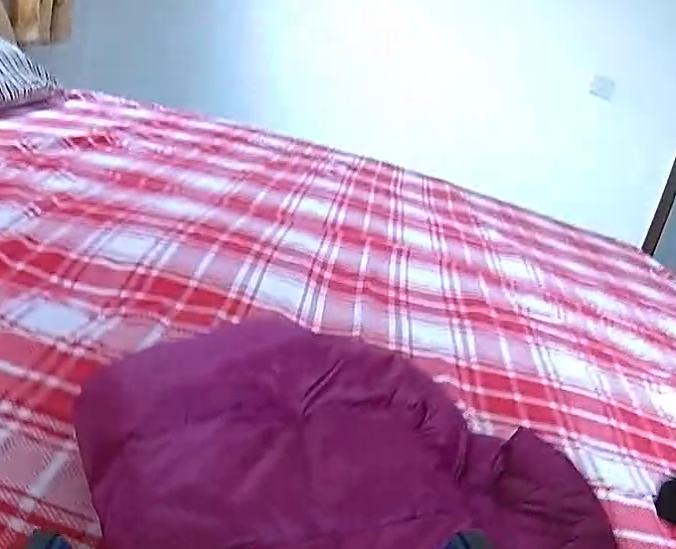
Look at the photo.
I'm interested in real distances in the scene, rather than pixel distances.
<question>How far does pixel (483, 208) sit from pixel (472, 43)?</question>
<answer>approx 1.19 m</answer>
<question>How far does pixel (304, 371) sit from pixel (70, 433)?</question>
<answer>approx 0.15 m</answer>
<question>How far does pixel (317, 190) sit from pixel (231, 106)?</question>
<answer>approx 1.45 m</answer>
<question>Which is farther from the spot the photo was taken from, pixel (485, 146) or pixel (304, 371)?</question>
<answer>Pixel (485, 146) is deeper.</answer>
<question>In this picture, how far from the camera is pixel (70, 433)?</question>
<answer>It's roughly 0.32 m from the lens.</answer>
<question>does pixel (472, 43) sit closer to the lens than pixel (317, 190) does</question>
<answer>Nope.</answer>
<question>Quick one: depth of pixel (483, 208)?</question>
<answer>It's roughly 1.31 m from the lens.</answer>
